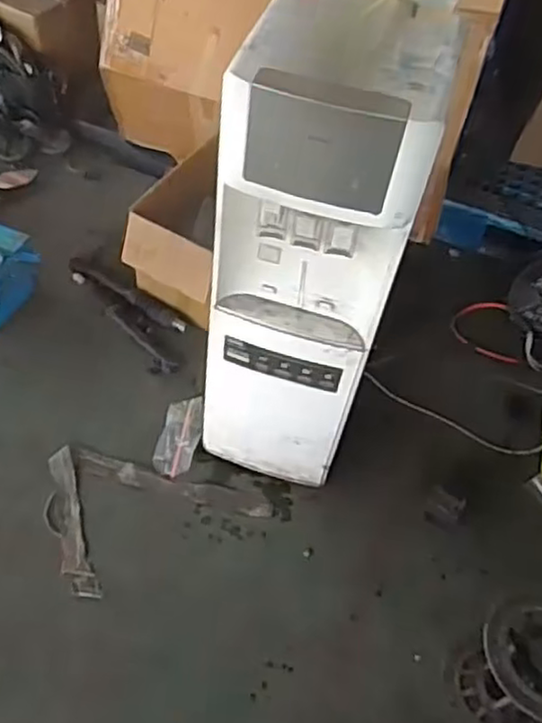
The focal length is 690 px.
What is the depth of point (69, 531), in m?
1.542
